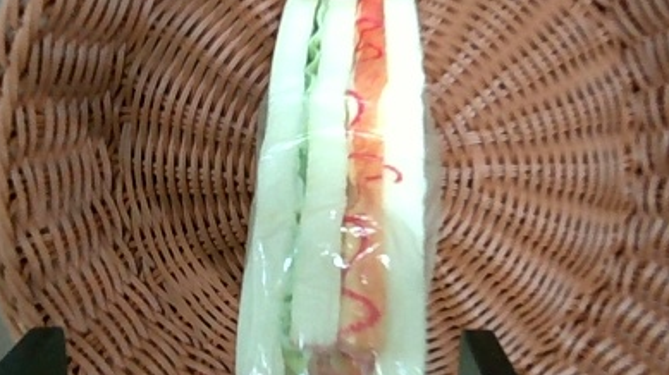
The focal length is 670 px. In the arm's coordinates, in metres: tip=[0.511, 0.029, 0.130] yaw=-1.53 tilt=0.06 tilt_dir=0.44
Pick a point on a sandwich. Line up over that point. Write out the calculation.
Sandwich: at (339, 203)
Spot straight below the gripper: (270, 327)
Error right in the picture ≈ 0.018 m
Error up in the picture ≈ 0.027 m
Picture right, in the arm's axes = (cos(yaw), sin(yaw)) = (cos(-1.53), sin(-1.53)) = (0.041, -0.999)
Picture up, in the arm's axes = (-sin(yaw), cos(yaw)) = (0.999, 0.041)
Move = error right * picture right + error up * picture up = 0.018 * (0.041, -0.999) + 0.027 * (0.999, 0.041) = (0.028, -0.017) m
Goal = tip + move = (0.511, 0.029) + (0.028, -0.017) = (0.539, 0.012) m
Distance to move = sqrt(0.028^2 + (-0.017)^2) = 0.033 m
Lined up already (within 0.02 m)? 0.033 >= 0.02, so no
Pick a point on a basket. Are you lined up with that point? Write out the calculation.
Basket: at (589, 136)
Spot straight below the gripper: (270, 327)
Error right in the picture ≈ 0.120 m
Error up in the picture ≈ 0.034 m
Picture right, in the arm's axes = (cos(yaw), sin(yaw)) = (cos(-1.53), sin(-1.53)) = (0.041, -0.999)
Picture up, in the arm's axes = (-sin(yaw), cos(yaw)) = (0.999, 0.041)
Move = error right * picture right + error up * picture up = 0.120 * (0.041, -0.999) + 0.034 * (0.999, 0.041) = (0.039, -0.118) m
Goal = tip + move = (0.511, 0.029) + (0.039, -0.118) = (0.550, -0.089) m
Distance to move = sqrt(0.039^2 + (-0.118)^2) = 0.124 m
Lined up (within 0.02 m)? 0.124 >= 0.02, so no
